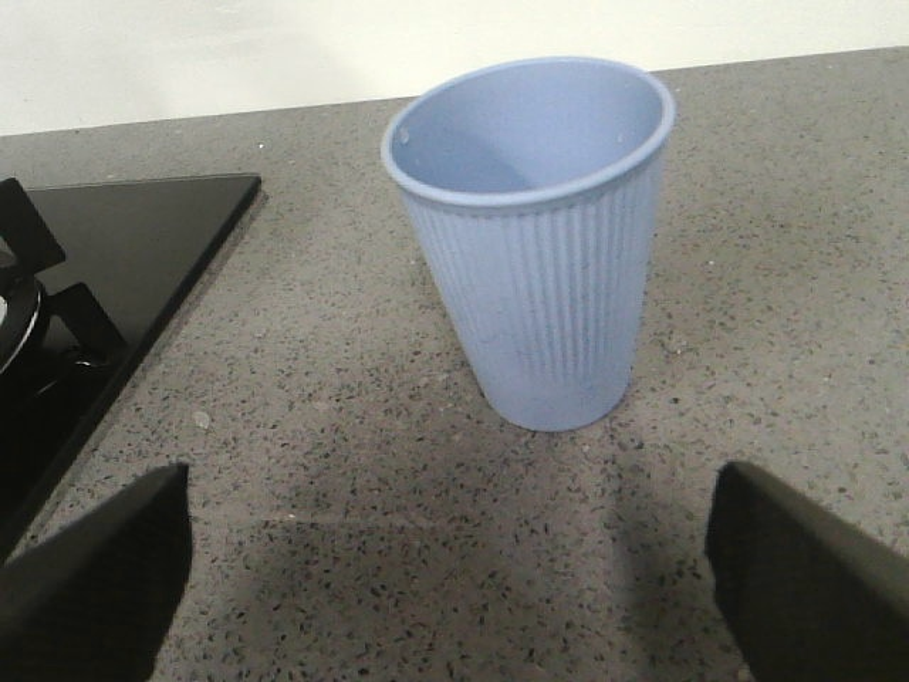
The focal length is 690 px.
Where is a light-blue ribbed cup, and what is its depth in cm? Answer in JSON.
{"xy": [526, 164], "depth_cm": 24.2}
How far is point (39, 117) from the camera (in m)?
0.550
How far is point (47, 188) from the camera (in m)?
0.475
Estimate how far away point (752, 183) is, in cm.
33.7
